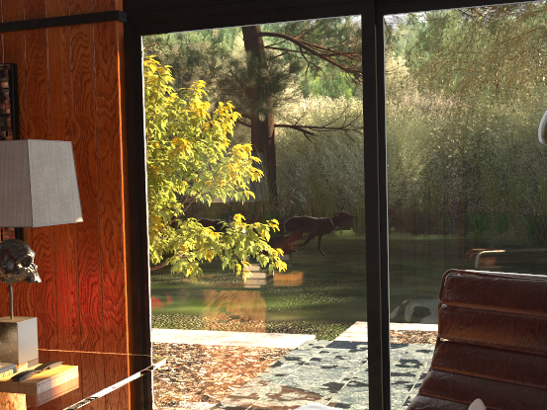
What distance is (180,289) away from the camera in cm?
386

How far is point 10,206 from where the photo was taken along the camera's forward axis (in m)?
2.69

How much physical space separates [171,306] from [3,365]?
4.28ft

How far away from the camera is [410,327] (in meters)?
3.61

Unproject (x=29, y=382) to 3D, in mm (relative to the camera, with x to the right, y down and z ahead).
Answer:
(-686, 500, 2412)

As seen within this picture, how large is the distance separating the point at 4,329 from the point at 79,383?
43 centimetres

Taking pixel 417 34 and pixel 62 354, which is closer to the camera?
pixel 62 354

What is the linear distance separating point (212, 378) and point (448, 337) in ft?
3.92

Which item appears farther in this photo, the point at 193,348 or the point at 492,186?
the point at 193,348

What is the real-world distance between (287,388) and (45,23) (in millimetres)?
1939

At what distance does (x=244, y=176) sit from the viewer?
3.75 m

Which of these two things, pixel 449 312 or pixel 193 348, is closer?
pixel 449 312

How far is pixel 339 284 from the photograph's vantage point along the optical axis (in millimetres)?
3649

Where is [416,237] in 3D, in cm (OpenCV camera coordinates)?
(58, 13, 359)

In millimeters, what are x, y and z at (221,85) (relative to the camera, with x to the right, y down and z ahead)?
(-226, -513, 3765)

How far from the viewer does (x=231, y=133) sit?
376 cm

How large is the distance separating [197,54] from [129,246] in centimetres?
90

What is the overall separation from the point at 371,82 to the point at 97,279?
1474mm

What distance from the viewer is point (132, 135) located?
3.88 m

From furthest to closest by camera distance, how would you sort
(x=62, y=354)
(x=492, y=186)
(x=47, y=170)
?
1. (x=492, y=186)
2. (x=62, y=354)
3. (x=47, y=170)

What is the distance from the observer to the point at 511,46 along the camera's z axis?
3.46 metres

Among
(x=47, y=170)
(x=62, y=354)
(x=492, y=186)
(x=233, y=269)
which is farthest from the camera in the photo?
(x=233, y=269)

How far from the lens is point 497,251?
138 inches
